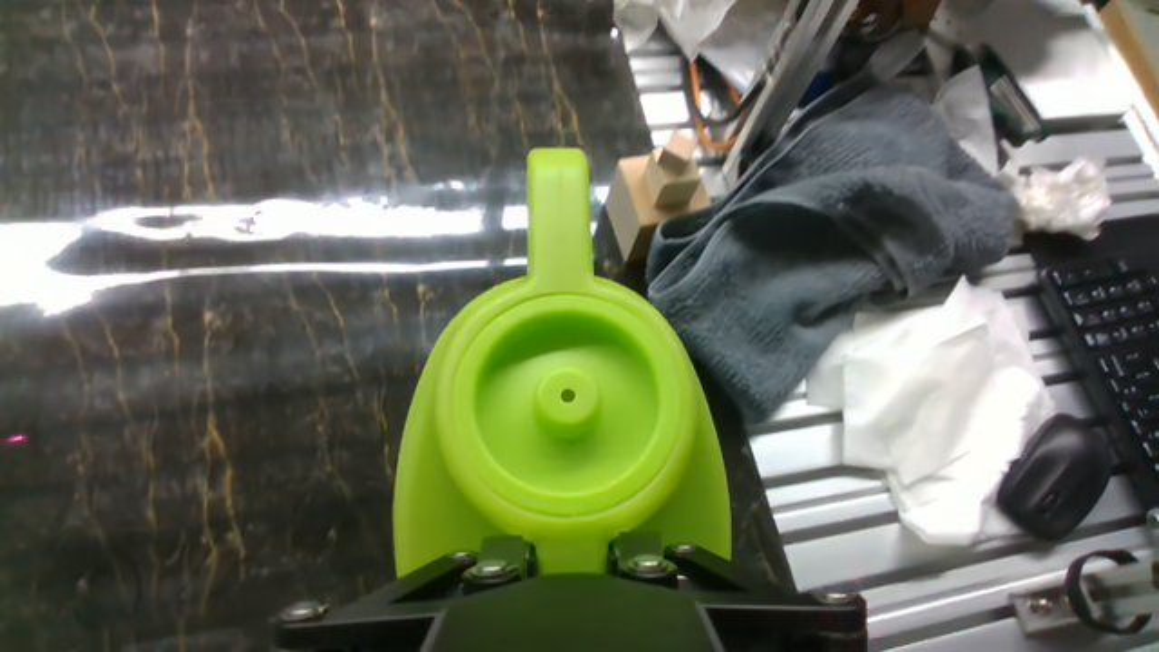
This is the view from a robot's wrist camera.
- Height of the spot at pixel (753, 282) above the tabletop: 4.4 centimetres.
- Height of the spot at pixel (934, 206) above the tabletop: 7.9 centimetres.
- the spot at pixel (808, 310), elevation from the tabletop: 3.6 centimetres.
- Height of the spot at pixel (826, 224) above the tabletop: 6.8 centimetres.
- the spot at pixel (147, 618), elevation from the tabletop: 0.0 centimetres.
